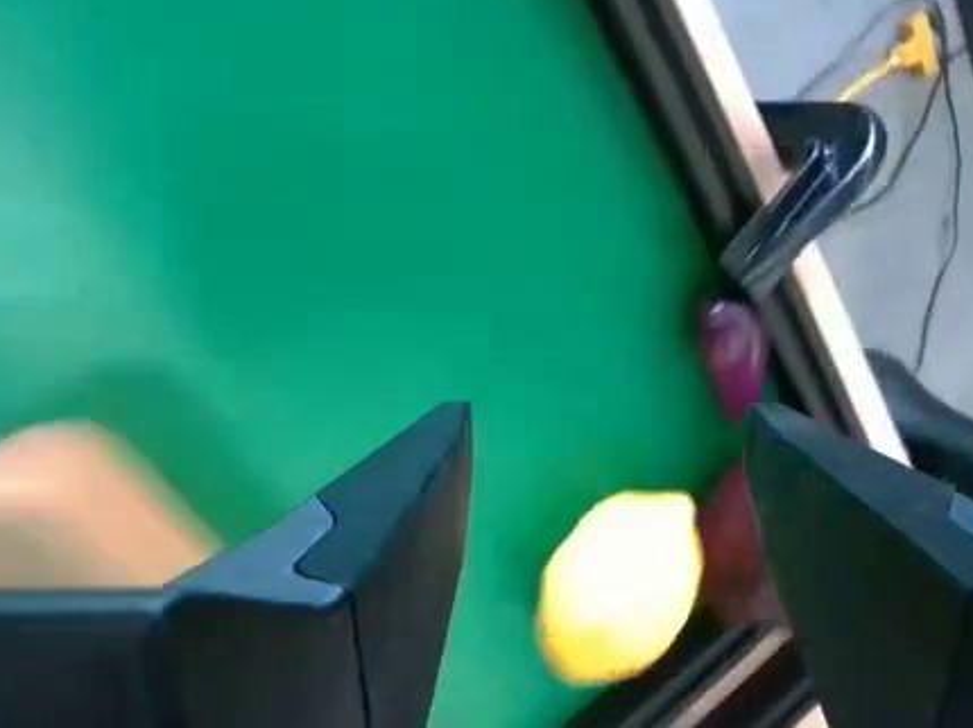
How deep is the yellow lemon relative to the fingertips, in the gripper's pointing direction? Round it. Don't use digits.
eleven centimetres
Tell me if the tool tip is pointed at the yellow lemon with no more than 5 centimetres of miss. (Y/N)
N
